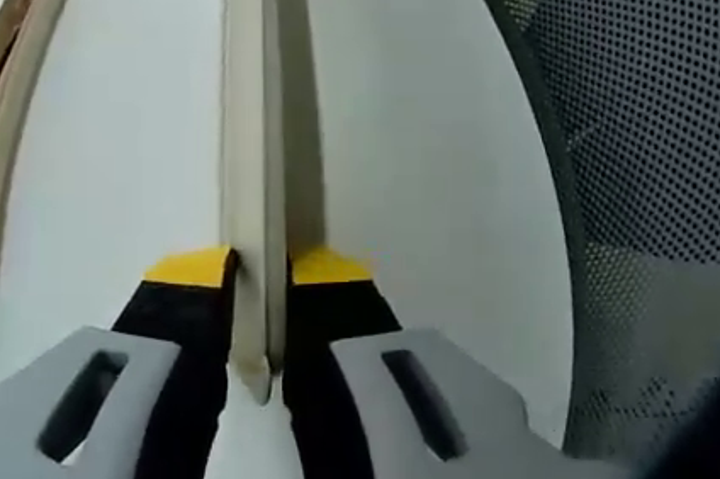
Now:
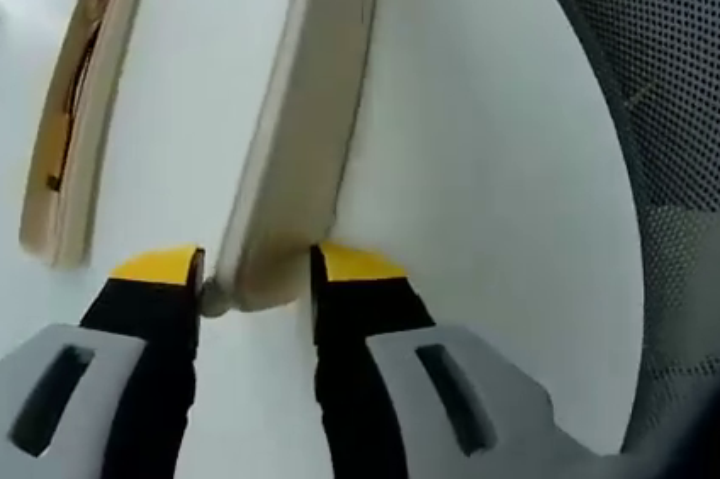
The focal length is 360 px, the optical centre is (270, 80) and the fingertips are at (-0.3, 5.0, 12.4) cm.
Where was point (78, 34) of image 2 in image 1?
[0, 36]
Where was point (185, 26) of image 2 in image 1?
[103, 38]
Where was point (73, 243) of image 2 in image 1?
out of view
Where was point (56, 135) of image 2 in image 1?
out of view
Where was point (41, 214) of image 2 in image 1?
out of view
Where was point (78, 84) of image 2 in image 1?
out of view
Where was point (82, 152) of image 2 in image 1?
out of view
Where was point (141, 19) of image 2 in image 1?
[64, 25]
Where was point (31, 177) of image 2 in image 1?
out of view
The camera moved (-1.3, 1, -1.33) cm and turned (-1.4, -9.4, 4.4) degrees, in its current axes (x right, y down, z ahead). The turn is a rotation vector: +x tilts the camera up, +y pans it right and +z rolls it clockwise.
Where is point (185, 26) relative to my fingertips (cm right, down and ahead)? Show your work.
In image 1: (103, 38)
Lens distortion: too large to triangulate
Estimated depth ≈ 22.2 cm
Right of the camera ≈ -5.3 cm
Down from the camera ≈ -3.5 cm
Offset = (right, down, depth) - fingertips = (-5.3, -3.5, 22.2) - (-0.3, 5.0, 12.4) = (-5.0, -8.5, 9.8) cm
Is that point where the fingertips would close? no
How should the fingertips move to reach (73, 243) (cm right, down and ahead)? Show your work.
In image 1: out of view, so can't triangulate
Estimated depth ≈ 17.8 cm
Right of the camera ≈ -11.9 cm
Down from the camera ≈ 9.9 cm
Offset = (right, down, depth) - fingertips = (-11.9, 9.9, 17.8) - (-0.3, 5.0, 12.4) = (-11.6, 4.9, 5.4) cm
Is that point where the fingertips would close? no
